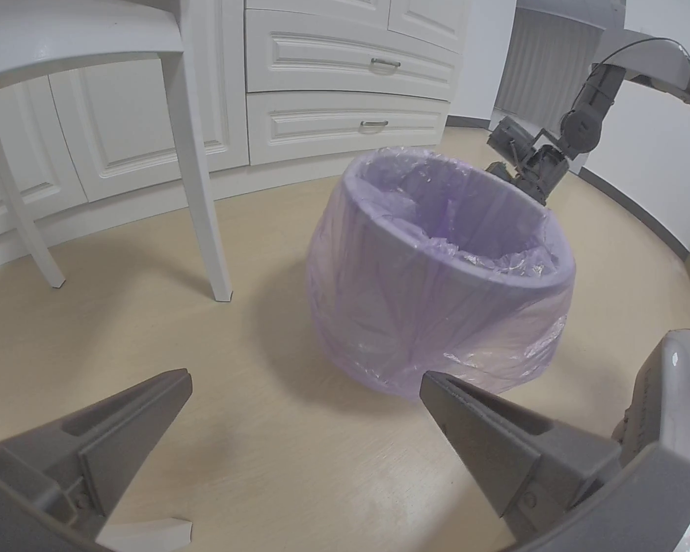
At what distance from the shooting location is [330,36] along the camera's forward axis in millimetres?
447

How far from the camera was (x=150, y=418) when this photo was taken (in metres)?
0.060

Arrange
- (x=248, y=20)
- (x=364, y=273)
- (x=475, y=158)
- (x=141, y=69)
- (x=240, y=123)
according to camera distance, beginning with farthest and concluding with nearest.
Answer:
(x=475, y=158)
(x=240, y=123)
(x=248, y=20)
(x=141, y=69)
(x=364, y=273)

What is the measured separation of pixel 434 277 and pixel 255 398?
0.261 m

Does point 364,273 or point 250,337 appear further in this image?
point 250,337

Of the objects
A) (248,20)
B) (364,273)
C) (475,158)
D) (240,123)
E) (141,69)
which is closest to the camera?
(364,273)

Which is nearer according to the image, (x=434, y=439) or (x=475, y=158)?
(x=434, y=439)

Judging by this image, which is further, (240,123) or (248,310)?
(240,123)

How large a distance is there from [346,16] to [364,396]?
780mm

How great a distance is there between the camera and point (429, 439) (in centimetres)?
29.4

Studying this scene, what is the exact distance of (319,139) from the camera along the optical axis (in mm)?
639

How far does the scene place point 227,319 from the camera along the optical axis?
0.362 metres

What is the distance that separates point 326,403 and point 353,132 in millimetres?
699

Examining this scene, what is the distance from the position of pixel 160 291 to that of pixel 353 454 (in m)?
0.388

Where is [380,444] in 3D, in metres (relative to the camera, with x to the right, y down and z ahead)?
(0.048, 0.204, 0.283)

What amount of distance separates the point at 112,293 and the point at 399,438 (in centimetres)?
51.0

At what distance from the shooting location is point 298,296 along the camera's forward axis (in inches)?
16.53

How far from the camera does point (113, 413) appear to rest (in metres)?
0.048

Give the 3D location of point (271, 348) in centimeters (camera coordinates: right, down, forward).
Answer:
(-10.1, 10.5, 34.6)

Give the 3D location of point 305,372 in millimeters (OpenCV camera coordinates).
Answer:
(-51, 131, 333)

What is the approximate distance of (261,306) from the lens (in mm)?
392

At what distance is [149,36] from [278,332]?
0.370 metres

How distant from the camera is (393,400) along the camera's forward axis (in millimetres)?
325
